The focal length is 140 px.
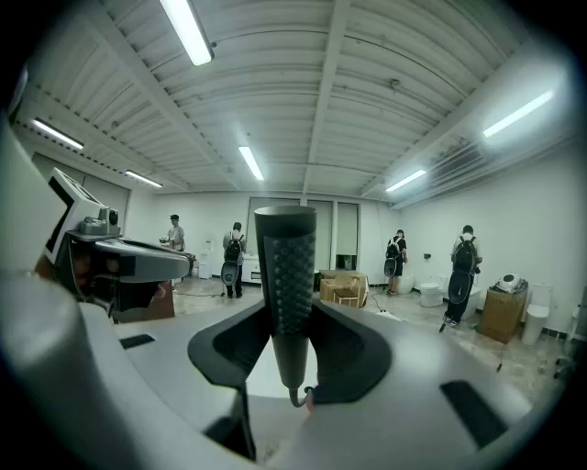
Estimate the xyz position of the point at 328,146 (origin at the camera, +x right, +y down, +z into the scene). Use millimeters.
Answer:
(616, -1509, 2206)

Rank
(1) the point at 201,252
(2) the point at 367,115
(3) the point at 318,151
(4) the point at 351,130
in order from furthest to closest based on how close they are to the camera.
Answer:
(1) the point at 201,252 → (3) the point at 318,151 → (4) the point at 351,130 → (2) the point at 367,115

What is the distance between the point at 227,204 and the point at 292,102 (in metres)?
3.44

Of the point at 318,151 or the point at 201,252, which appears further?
the point at 201,252

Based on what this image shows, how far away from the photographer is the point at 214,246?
3858 millimetres

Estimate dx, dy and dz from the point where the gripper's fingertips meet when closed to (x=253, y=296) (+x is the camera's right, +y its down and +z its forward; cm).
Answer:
(-87.1, 137.2, 267.5)

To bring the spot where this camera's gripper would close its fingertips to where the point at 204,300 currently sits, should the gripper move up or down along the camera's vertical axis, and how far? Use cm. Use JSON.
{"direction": "down", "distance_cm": 128.2}

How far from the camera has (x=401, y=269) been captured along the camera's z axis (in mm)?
2991

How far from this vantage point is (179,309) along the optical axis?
5.610 feet

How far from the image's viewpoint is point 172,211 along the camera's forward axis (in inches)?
153.24

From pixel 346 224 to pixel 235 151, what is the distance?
3555 mm

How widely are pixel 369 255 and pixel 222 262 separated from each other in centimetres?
444.5

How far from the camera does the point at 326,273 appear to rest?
3276mm

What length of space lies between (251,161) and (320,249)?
296.8 cm

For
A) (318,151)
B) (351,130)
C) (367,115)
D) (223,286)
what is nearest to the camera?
(367,115)

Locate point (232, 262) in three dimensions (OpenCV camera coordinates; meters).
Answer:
(-1.286, 0.662, 2.719)

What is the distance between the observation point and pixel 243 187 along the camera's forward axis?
12.773ft

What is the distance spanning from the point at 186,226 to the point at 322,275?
442.6 centimetres

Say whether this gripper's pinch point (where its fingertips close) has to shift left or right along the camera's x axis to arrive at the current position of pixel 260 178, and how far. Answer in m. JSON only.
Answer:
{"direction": "left", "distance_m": 0.747}

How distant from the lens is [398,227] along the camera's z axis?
12.900ft

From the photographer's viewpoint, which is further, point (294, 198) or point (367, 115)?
point (294, 198)

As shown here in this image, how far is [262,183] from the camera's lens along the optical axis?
12.809 feet

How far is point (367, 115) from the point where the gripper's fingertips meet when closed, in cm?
229.5

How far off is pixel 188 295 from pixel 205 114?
3.23 meters

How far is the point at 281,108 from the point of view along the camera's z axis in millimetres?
1468

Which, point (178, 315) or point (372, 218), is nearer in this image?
point (178, 315)

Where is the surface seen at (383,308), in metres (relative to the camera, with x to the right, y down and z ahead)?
(1.778, 1.540, 2.260)
